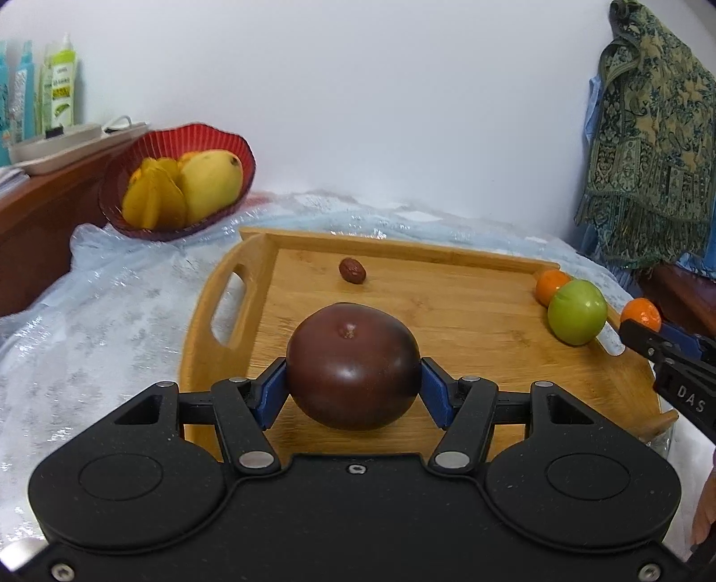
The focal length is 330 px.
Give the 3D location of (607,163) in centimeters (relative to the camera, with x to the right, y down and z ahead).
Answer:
(56.0, -26.3, 55.2)

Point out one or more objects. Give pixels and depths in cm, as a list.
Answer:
- held mandarin (641, 314): 17.1 cm
- plastic-covered table (112, 314): 23.0 cm
- large dark purple fruit (354, 365): 12.4 cm
- mango (212, 184): 33.9 cm
- red bowl (200, 139): 43.0 cm
- wooden tray (448, 255): 35.3 cm

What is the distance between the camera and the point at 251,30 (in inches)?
17.72

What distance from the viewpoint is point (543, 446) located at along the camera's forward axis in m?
0.06

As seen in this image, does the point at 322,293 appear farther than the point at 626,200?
No

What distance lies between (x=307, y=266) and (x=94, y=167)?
0.35 meters

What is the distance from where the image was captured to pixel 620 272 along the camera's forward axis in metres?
0.59

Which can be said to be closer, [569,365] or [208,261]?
[569,365]

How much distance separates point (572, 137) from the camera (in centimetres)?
58.7

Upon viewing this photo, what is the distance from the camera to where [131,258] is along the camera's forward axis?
11.55 inches

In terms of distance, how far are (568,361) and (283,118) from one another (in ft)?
1.89

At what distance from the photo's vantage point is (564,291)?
0.26 metres

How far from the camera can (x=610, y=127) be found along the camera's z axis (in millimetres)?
528

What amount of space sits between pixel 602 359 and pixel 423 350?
183 millimetres

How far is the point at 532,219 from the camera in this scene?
2.271 feet

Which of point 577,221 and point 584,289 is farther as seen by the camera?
point 577,221

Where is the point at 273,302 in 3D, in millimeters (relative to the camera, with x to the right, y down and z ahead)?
(-66, 17, 261)

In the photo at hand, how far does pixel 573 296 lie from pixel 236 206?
370 mm
